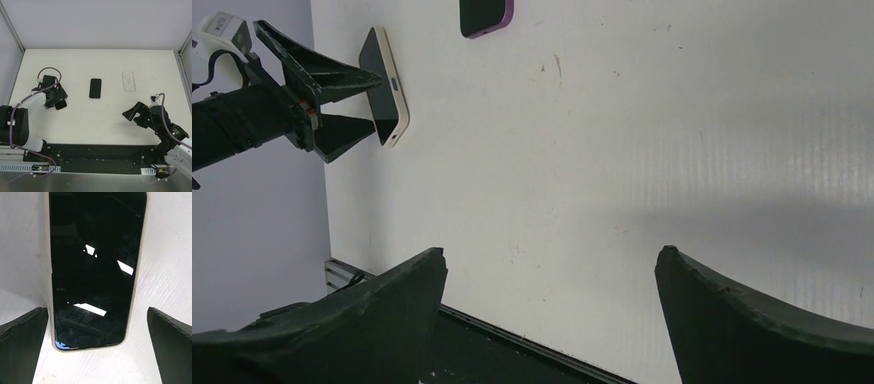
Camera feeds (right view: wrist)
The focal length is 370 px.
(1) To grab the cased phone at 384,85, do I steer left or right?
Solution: left
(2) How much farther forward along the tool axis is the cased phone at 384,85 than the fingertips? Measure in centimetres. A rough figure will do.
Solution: 33 centimetres
